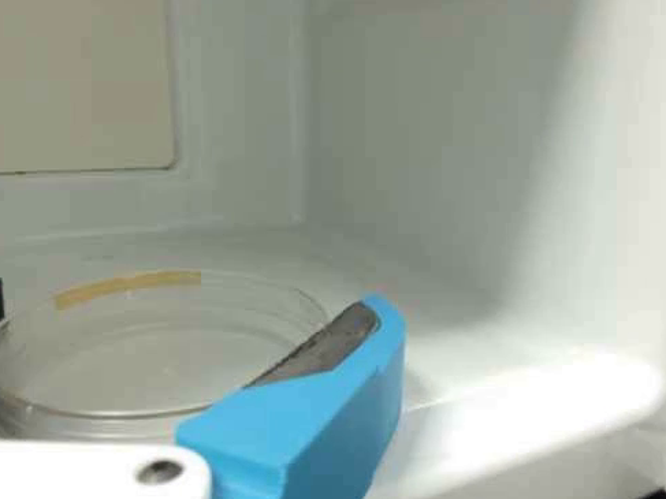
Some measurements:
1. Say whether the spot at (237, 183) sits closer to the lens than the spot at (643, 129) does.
no
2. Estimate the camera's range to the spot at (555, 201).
214 mm
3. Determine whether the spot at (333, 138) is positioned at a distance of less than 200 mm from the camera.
no
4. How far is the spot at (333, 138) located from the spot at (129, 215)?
120 mm
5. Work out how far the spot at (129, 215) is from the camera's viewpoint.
342 mm
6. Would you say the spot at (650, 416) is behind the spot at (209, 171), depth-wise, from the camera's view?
no
